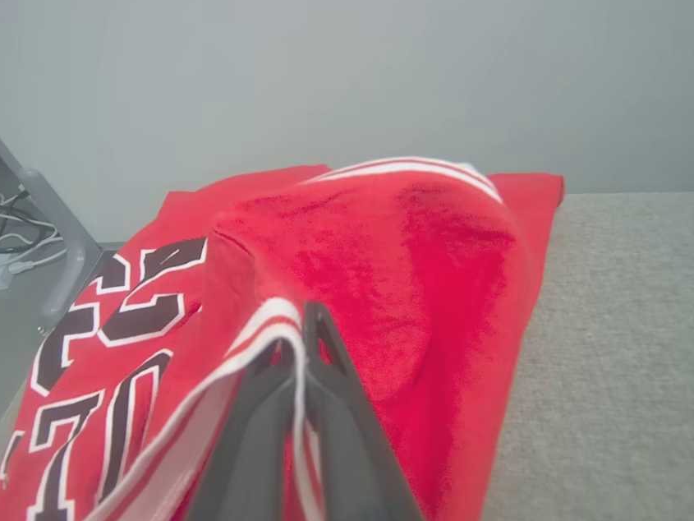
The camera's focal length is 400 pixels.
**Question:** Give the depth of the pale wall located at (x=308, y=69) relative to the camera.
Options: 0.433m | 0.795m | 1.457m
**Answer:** 0.433m

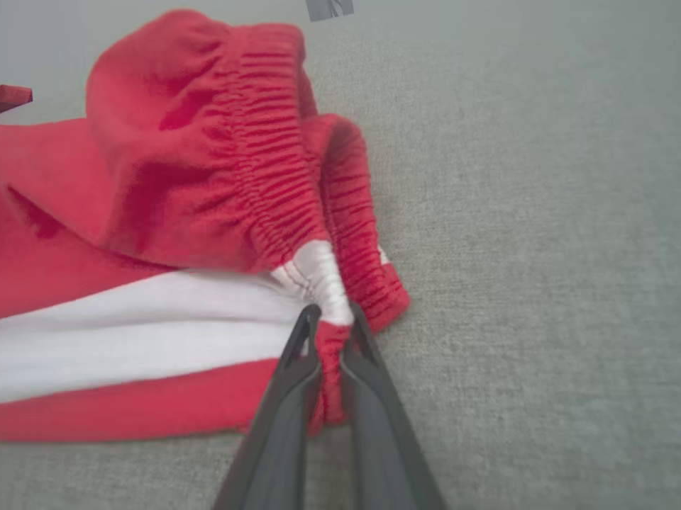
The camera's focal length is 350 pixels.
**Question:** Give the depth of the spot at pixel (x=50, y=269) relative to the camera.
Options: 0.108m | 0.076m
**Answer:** 0.108m

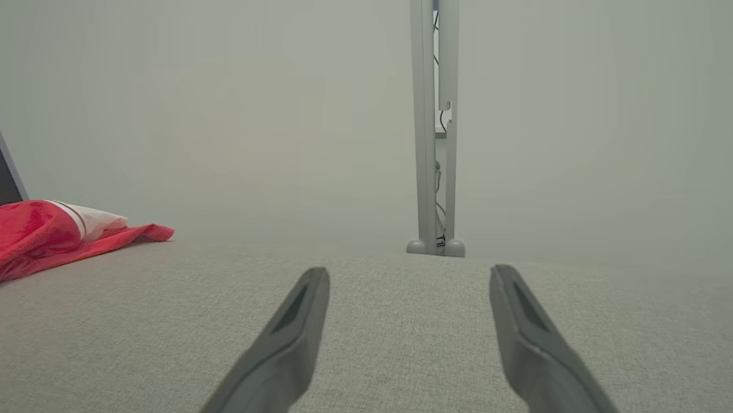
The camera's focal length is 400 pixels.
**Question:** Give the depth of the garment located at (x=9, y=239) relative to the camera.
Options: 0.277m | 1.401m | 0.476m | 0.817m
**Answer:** 0.476m

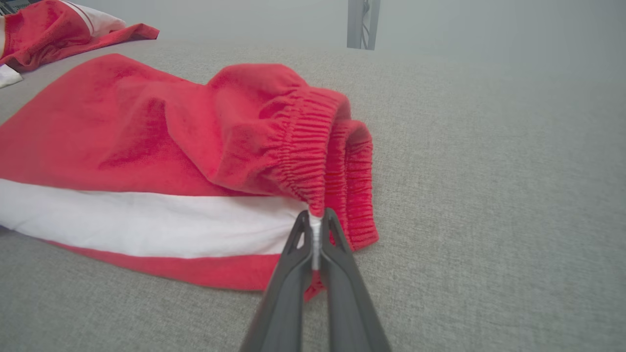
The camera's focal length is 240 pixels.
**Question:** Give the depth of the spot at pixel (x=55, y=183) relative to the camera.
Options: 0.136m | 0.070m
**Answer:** 0.136m

